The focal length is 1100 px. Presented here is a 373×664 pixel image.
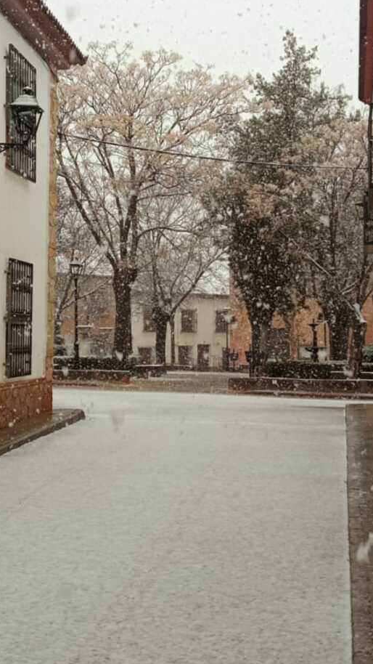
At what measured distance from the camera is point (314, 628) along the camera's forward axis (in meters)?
4.99

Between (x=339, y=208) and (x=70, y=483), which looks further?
(x=339, y=208)

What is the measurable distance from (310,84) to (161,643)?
29897 millimetres

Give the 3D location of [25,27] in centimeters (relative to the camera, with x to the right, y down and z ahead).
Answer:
(-216, -407, 1462)

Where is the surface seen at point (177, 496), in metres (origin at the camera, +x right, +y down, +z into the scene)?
(-0.07, 1.34, 8.98)

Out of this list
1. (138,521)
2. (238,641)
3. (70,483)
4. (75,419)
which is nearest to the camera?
(238,641)

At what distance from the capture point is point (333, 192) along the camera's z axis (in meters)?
29.5

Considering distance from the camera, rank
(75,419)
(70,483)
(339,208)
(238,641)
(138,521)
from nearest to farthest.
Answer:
(238,641) < (138,521) < (70,483) < (75,419) < (339,208)

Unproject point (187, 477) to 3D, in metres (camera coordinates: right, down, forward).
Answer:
(0.01, 1.34, 10.14)

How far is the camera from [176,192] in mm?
31177

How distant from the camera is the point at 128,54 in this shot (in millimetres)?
30646

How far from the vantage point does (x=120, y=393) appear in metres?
24.7

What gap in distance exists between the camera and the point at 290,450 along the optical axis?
1262 centimetres

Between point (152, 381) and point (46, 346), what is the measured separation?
14072mm

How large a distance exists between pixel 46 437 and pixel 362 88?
26.5 ft

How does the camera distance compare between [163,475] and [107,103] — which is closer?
[163,475]

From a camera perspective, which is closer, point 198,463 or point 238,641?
point 238,641

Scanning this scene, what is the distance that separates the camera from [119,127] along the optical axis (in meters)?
29.4

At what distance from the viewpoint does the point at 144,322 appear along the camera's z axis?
5834 centimetres

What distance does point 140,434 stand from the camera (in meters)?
14.2

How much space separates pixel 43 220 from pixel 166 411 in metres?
4.30

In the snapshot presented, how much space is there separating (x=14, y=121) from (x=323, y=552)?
8699mm

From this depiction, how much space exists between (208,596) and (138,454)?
6381 mm
